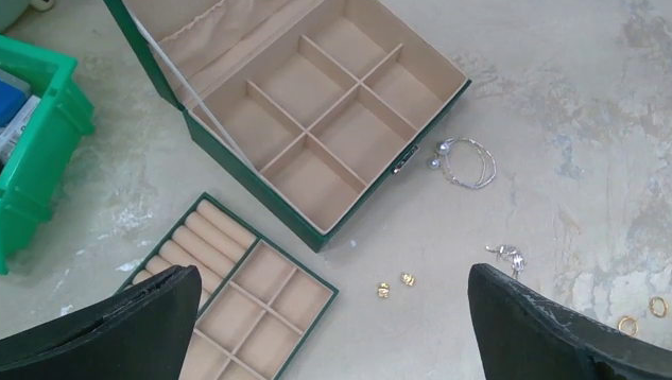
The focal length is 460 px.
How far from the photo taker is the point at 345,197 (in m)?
0.460

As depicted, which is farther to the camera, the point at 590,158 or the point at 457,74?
the point at 590,158

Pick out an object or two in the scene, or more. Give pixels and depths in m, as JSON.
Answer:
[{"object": "green plastic bin", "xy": [31, 188], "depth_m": 0.380}]

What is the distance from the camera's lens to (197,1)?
375 millimetres

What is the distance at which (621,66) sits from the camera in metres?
0.576

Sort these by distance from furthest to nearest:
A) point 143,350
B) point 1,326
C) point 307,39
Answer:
point 307,39 > point 1,326 > point 143,350

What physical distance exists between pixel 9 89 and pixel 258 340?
1.036 feet

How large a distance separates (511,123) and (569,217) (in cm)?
12.5

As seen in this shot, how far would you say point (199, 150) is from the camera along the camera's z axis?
460mm

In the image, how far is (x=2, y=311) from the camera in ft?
1.290

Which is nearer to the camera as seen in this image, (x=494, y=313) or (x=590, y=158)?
(x=494, y=313)

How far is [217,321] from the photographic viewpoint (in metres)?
0.413

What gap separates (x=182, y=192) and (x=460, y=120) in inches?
12.15

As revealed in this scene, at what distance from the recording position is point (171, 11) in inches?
14.11

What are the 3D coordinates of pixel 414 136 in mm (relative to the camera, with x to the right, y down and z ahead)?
(74, -50, 429)

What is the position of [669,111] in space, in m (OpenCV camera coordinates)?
(0.430, -0.100, 0.565)

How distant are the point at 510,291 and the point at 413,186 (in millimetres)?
374

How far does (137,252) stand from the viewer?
16.65 inches
